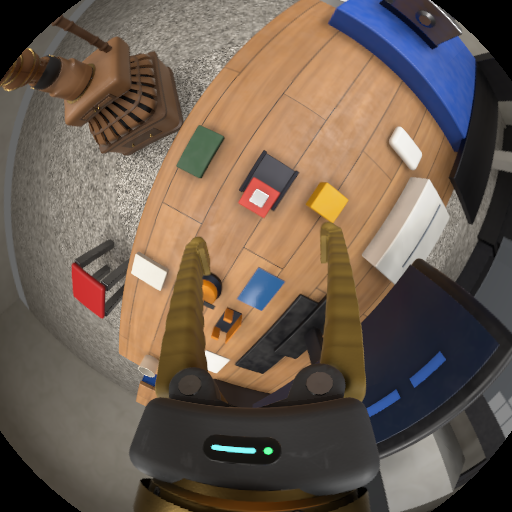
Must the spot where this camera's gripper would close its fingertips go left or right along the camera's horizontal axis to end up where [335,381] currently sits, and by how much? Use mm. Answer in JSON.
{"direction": "right", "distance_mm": 17}

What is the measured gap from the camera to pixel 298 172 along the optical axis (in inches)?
17.09

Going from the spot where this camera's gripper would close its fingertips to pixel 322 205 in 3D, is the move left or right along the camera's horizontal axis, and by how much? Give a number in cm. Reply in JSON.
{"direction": "right", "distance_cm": 15.9}

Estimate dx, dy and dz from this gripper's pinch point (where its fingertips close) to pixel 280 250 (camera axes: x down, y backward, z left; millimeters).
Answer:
(0, -317, -63)

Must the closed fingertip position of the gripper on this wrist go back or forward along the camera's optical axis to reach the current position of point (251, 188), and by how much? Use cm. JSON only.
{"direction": "forward", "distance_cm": 19.5}

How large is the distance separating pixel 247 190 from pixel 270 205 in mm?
67

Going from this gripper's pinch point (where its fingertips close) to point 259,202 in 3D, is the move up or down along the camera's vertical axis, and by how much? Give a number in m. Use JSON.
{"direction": "up", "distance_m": 0.111}

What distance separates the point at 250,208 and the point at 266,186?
6.7 cm

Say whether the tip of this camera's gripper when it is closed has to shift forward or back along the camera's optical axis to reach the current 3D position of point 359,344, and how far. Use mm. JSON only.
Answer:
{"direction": "back", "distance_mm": 170}

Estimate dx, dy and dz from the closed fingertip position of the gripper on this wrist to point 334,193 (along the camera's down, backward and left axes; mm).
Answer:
(-143, -196, -190)

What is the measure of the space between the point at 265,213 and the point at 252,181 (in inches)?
3.36

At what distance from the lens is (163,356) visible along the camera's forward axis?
0.070 metres

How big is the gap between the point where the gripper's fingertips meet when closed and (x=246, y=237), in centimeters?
30.6

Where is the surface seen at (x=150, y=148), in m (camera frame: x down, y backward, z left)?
(-0.780, -1.049, 0.766)

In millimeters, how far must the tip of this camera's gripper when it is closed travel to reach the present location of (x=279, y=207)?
297

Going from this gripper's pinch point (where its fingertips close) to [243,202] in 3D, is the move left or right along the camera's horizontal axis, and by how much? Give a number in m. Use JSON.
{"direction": "left", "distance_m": 0.040}

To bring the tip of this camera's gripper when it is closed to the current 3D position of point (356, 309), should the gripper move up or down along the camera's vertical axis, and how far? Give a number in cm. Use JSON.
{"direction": "down", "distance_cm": 4.3}

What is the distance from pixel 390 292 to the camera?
33.6cm

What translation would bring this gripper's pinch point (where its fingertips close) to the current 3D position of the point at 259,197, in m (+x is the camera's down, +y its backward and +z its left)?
(-0.123, -0.194, 0.001)

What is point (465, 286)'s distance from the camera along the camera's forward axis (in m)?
1.347
